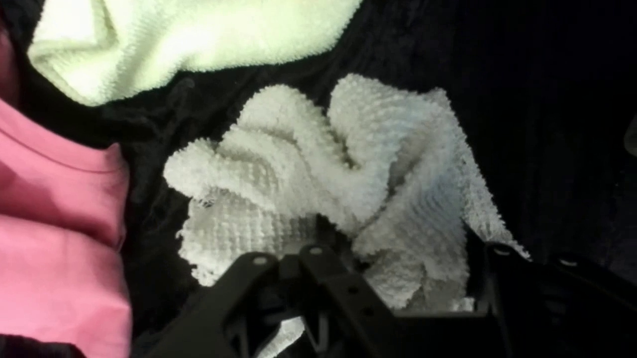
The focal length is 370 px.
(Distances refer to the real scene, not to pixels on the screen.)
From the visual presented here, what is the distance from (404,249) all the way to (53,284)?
0.578ft

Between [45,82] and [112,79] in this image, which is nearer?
[112,79]

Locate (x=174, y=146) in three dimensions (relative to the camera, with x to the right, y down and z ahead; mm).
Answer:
(-80, -19, 200)

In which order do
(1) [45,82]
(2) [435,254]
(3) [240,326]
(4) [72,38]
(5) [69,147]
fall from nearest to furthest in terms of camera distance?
(3) [240,326], (2) [435,254], (4) [72,38], (5) [69,147], (1) [45,82]

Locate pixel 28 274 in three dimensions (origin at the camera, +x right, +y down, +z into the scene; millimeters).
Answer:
(-144, 46, 181)

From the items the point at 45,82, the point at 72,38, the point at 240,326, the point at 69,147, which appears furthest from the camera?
the point at 45,82

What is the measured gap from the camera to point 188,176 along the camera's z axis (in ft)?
0.494

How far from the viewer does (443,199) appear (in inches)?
5.05

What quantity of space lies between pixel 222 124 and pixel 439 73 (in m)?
0.109

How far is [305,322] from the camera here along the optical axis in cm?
12.1

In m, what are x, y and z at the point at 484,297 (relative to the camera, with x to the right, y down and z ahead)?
(0.051, 0.036, 0.113)

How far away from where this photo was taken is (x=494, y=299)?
95mm

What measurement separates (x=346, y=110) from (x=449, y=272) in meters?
0.068

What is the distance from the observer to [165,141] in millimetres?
200

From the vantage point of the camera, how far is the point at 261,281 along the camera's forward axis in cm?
10.8

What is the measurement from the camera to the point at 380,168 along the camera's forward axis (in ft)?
0.401

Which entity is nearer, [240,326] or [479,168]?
[240,326]

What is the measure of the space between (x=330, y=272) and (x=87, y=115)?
17.5cm

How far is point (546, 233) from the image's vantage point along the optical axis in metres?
0.183

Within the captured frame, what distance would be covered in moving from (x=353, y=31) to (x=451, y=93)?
54 mm

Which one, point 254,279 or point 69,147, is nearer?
point 254,279

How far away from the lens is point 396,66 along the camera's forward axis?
0.558ft

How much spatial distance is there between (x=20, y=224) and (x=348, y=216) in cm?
16.4
